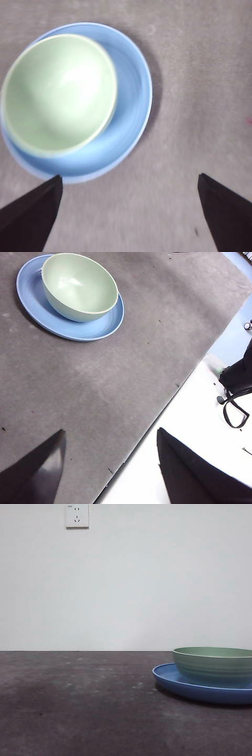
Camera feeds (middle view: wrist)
For alignment with the bowl at 80,285, the direction of travel is left.
Only counting the approach direction, the bowl at 80,285 is forward of the fingertip plane by 41.1 cm.
The up/down move of the end effector in its own frame that lines it up with the bowl at 80,285 is 7.7 cm up.
